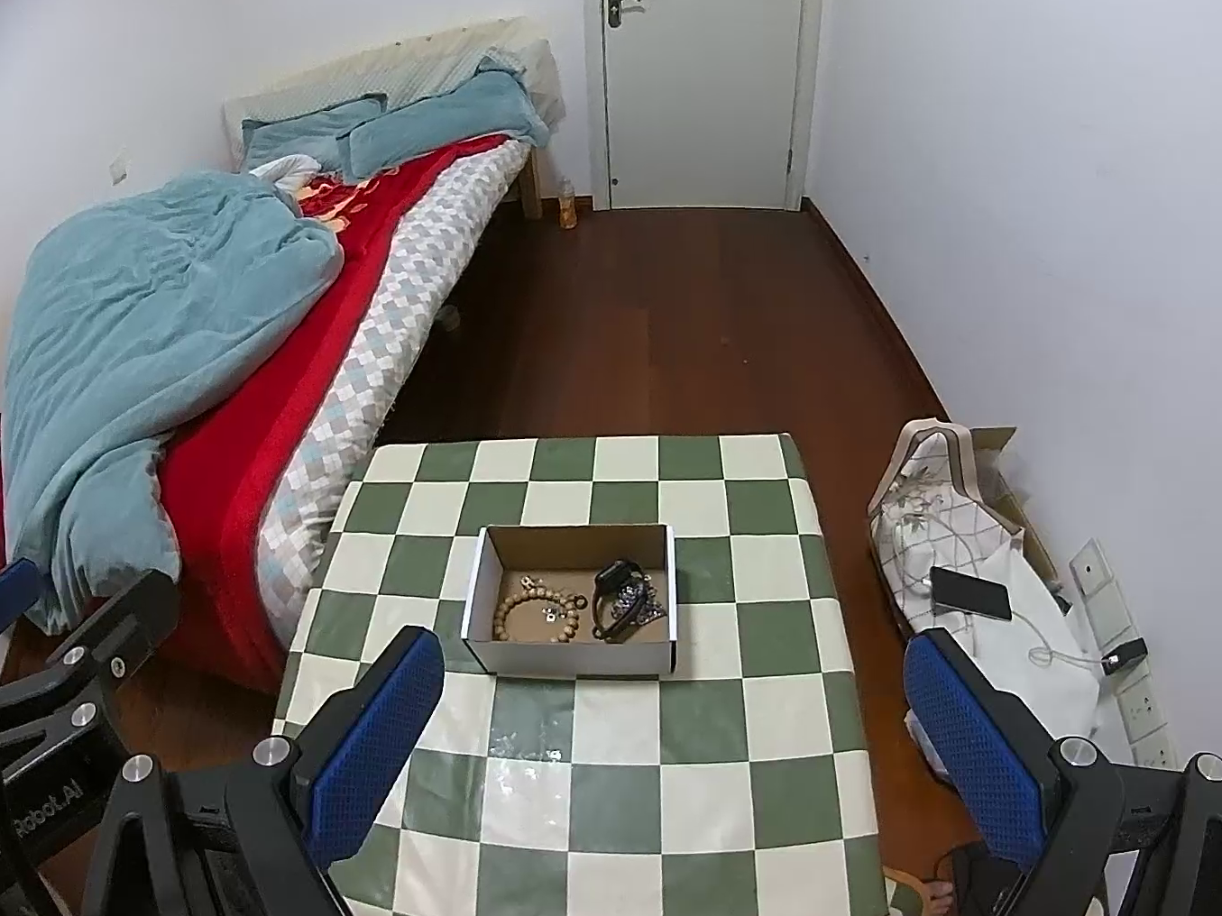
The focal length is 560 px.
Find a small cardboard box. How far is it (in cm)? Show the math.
Position in the image: (568, 558)
Opposite edges: (568, 526), (570, 677)
Size in the image = sqrt((570 - 568)^2 + (677 - 526)^2) = 151 px
Physical size: about 14.1 cm
Depth = focal length * physical size / size in the image = 560 * 14.1 / 151 = 52.3 cm
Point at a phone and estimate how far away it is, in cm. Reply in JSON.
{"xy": [954, 590], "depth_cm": 79.9}
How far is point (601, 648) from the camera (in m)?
0.437
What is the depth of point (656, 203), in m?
2.281
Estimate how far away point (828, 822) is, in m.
0.389
